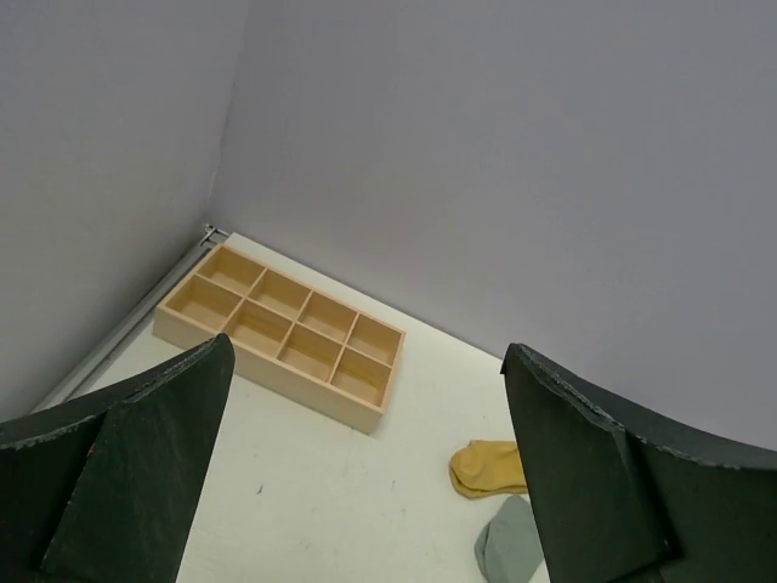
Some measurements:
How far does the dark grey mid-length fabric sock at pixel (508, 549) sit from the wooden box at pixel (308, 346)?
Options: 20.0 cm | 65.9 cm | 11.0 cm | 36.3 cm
36.3 cm
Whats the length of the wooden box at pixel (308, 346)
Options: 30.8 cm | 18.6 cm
30.8 cm
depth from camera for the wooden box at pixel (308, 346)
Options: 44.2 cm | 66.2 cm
66.2 cm
